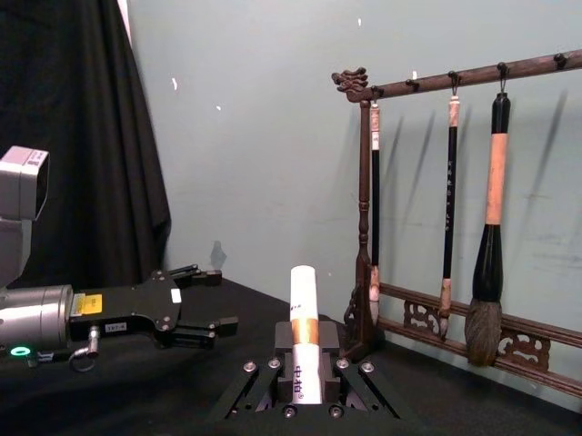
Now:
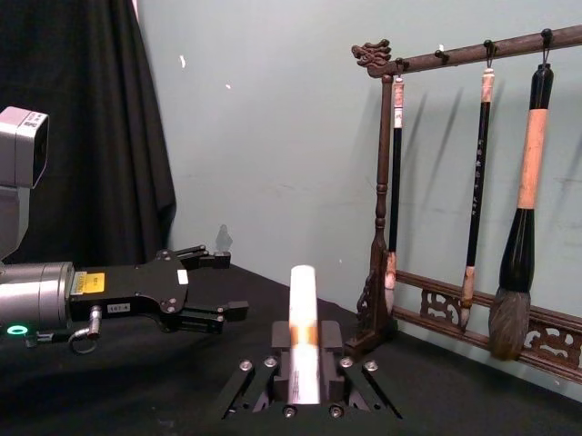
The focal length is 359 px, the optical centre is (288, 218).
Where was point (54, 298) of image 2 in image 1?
[54, 320]
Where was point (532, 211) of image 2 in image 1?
[498, 226]
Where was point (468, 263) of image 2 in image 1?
[445, 276]
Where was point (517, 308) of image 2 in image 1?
[489, 317]
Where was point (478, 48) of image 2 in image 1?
[445, 77]
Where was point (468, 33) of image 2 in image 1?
[438, 60]
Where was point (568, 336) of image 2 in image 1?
[537, 342]
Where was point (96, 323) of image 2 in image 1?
[95, 343]
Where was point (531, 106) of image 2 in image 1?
[493, 131]
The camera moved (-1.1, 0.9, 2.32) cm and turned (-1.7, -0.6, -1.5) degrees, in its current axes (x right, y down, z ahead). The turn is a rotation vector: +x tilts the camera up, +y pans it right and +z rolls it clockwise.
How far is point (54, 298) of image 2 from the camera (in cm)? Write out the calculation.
In image 1: (54, 320)
Lens distortion: small
Without the rotation = (54, 320) rotated by (1.7, 0.6, 1.5) degrees = (59, 302)
Parallax in x = 59 - 54 = 5 px, too small to triangulate
Depth ≈ 28.2 cm
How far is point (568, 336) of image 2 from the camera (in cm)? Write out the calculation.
In image 1: (537, 342)
Lens distortion: small
Without the rotation = (537, 342) rotated by (1.7, 0.6, 1.5) degrees = (537, 338)
Parallax in x = 537 - 568 = -31 px
Pixels from centre = 537 - 288 = 249 px
Depth = (focal length · move right - pixels from centre · move ahead) / parallax = (359 · (-1.1) - 249 · 2.32) / (-31) = (-394.9 - 577.68) / (-31) = -972.58 / (-31) = 31.4 cm
